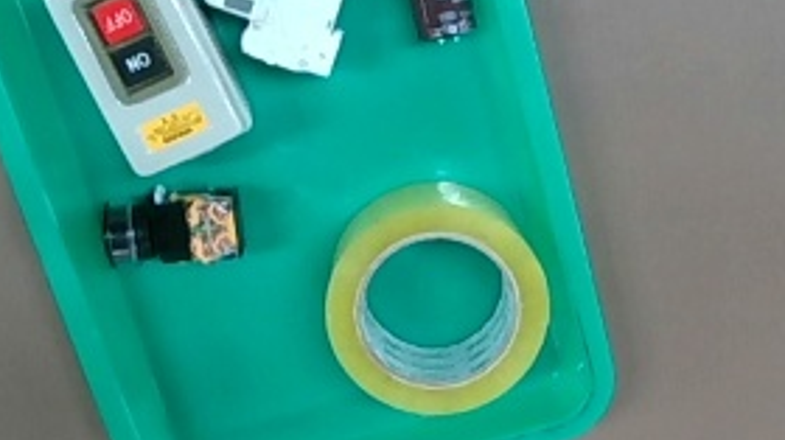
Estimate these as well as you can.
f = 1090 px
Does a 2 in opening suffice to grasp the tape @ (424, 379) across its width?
No.
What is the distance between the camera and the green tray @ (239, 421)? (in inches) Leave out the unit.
23.6
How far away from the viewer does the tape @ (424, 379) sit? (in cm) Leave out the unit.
55.7
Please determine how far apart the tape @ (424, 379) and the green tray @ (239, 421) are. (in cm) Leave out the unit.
11.5
